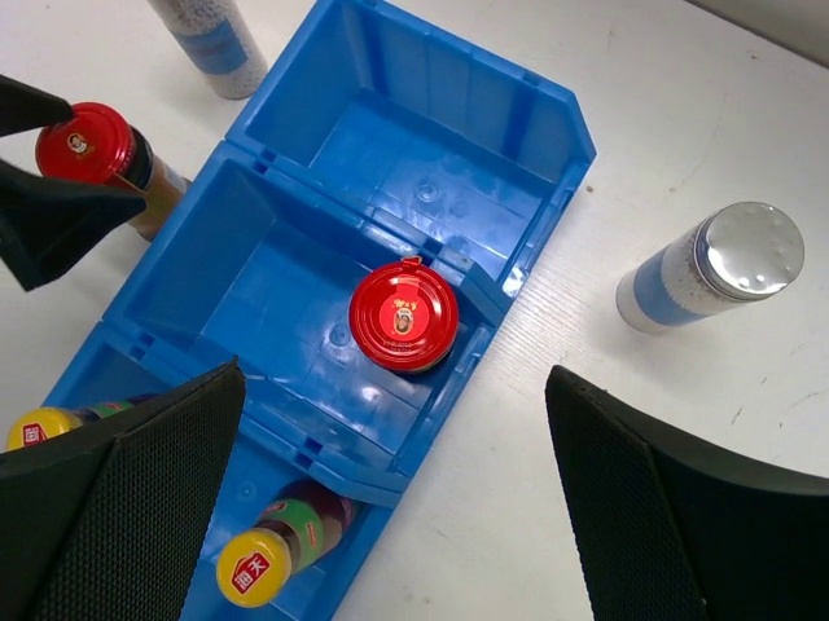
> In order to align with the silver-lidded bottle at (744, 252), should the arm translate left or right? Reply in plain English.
In the photo, the silver-lidded bottle at (744, 252) is found to the right of the gripper.
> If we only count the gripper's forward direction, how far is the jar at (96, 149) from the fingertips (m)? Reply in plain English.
Moving straight along its axis, the tool tip reaches the level of the jar at (96, 149) after 0.219 m.
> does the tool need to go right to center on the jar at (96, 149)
no
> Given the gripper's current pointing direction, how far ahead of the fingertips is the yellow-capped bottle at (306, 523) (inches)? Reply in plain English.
Only counting the approach direction, the yellow-capped bottle at (306, 523) is forward of the fingertip plane by 0.3 in.
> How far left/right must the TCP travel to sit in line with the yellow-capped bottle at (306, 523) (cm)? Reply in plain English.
The arm's lateral step to align the jaws with the yellow-capped bottle at (306, 523) is 5.4 cm left.
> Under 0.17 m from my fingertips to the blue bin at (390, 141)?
no
